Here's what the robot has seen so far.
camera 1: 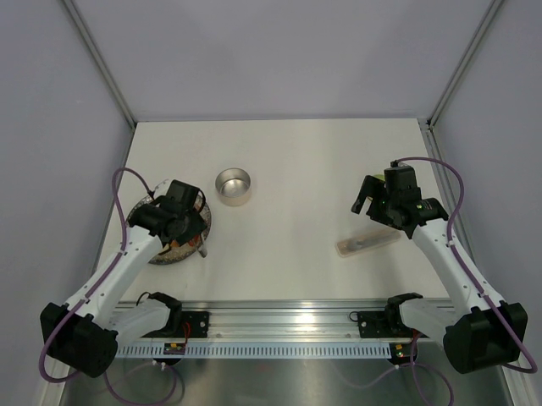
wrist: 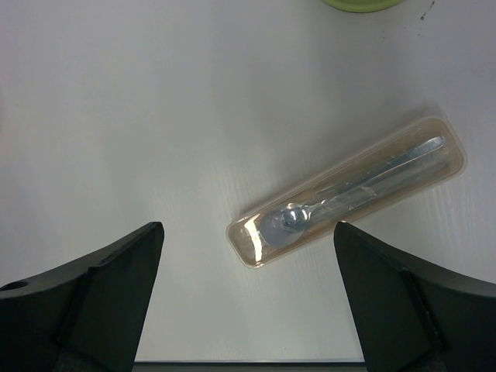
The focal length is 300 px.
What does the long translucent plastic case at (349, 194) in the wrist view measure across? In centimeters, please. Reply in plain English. Roughly 4.9 centimetres.
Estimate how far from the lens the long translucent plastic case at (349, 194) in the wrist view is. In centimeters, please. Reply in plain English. Approximately 25.6 centimetres.
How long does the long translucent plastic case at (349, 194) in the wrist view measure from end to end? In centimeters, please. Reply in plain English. I'd say 20.5 centimetres.
